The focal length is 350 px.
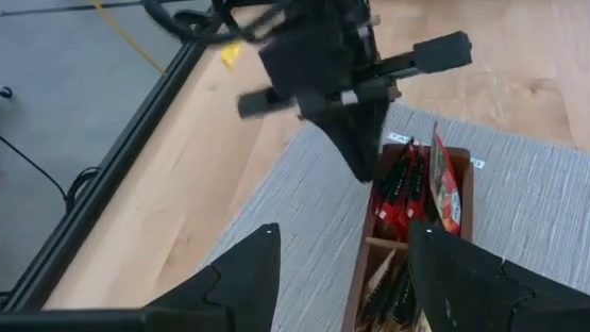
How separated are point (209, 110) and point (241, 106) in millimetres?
204

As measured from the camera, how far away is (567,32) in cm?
40.2

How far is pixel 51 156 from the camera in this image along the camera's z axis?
211.4 cm

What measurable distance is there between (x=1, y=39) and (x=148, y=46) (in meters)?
1.820

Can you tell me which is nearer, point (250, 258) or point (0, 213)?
point (250, 258)

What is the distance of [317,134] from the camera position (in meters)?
0.402

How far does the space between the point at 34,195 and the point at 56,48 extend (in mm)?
1647

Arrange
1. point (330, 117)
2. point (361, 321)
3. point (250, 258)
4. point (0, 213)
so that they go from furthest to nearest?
point (0, 213) > point (330, 117) > point (361, 321) > point (250, 258)

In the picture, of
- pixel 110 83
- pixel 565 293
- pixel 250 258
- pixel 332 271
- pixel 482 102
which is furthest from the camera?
pixel 110 83

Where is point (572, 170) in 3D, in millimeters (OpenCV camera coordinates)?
(251, 4, 299)

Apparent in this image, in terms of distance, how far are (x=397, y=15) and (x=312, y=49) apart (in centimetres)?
37.2

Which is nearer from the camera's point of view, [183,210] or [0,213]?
[183,210]

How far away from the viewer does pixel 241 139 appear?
42.9 centimetres

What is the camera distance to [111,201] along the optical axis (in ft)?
1.377

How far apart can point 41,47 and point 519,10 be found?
3720 mm

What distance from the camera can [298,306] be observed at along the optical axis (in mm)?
288

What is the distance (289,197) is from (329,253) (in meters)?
0.076

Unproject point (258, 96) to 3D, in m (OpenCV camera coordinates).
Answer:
(-0.029, -0.056, 0.281)

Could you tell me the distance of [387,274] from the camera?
22.6cm

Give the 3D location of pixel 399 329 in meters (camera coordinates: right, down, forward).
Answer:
(0.067, 0.104, 0.215)

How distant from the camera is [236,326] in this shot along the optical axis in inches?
2.51

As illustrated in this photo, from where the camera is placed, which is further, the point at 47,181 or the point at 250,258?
the point at 47,181

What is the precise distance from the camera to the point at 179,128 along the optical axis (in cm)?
47.1
